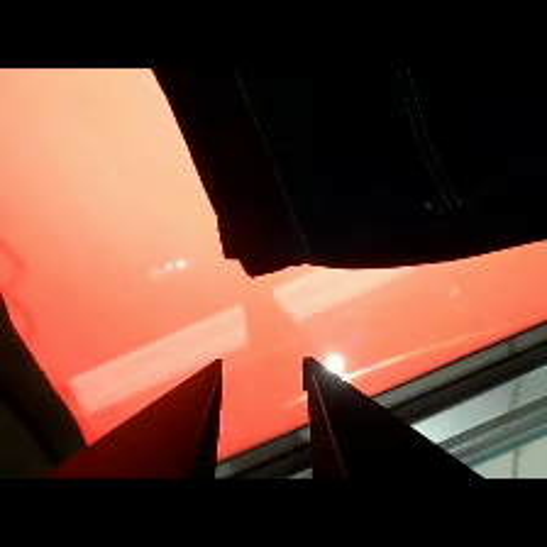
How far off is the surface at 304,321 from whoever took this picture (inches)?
About 15.4 in from the camera.
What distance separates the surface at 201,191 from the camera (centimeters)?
Maybe 35.0 cm.
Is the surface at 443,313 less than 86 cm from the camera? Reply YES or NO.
YES.
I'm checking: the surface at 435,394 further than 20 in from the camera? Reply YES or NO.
NO.
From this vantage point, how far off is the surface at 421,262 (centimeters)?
Somewhere near 36.7 cm.
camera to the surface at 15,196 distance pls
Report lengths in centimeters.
That's 33.7 cm.
